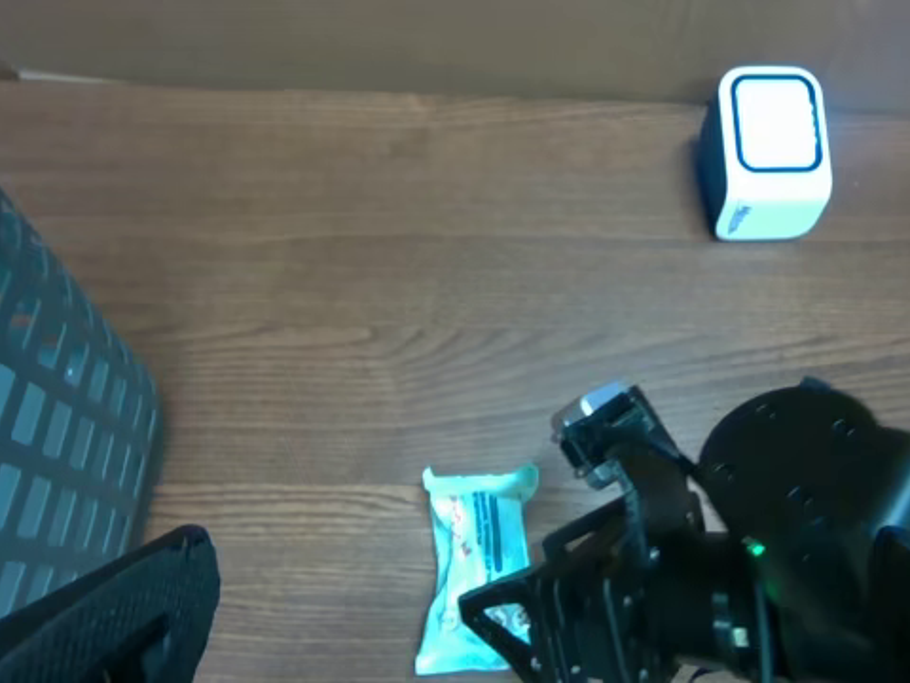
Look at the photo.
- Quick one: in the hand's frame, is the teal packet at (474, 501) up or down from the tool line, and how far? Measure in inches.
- Shift 7.6 inches down.
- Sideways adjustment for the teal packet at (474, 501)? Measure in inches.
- From here, 1.4 inches left.
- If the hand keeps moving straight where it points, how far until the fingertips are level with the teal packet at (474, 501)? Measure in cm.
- Roughly 24.1 centimetres ahead of the tips.
